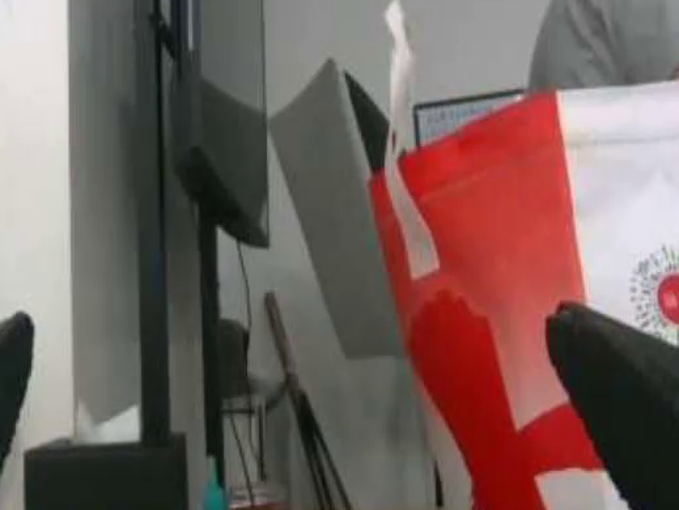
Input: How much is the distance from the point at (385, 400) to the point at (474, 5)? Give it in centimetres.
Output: The Euclidean distance from the point at (385, 400) to the point at (474, 5) measures 161.6 centimetres.
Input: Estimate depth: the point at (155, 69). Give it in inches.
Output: From the viewpoint of this photo, the point at (155, 69) is 43.0 inches away.
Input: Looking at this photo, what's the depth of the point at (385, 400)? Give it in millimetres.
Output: Seen from the camera, the point at (385, 400) lies at a depth of 3583 millimetres.
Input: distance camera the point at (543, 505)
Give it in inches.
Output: The point at (543, 505) lies at roughly 14.4 inches from the camera.
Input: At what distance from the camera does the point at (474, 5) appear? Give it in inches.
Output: The point at (474, 5) appears at a camera distance of 131.1 inches.
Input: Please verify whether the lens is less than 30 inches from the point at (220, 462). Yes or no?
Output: No
